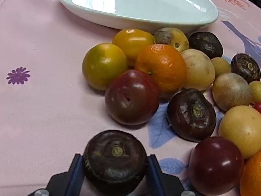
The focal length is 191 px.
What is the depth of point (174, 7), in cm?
28.3
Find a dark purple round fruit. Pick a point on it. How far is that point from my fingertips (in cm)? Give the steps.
Where the fingertips would meet: at (113, 160), depth ≈ 13.1 cm
Dark purple round fruit: at (114, 162), depth ≈ 10.5 cm
Ahead = object depth - fingertip depth = 10.5 - 13.1 = -2.6 cm
Right of the fingertips ≈ 0.1 cm
Down from the fingertips ≈ -0.6 cm
Total distance = √(ahead² + right² + down²) = √((-2.6)² + 0.1² + (-0.6)²) = 2.7 cm
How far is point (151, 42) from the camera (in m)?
0.170
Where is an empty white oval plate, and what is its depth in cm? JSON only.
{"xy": [136, 0], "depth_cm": 28.4}
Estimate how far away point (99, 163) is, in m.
0.105
